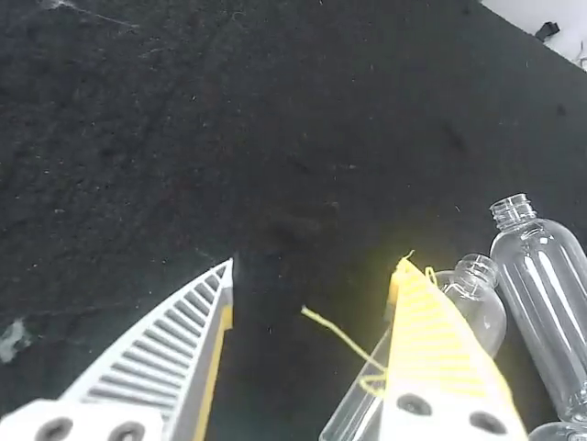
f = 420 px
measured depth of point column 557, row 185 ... 10.8 inches
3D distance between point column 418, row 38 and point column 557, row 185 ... 5.3 inches
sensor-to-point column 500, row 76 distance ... 11.8 inches
